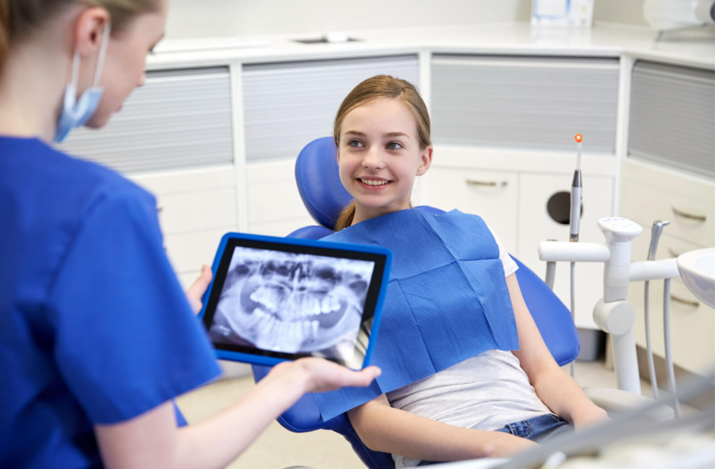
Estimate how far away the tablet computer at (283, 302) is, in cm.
96.7
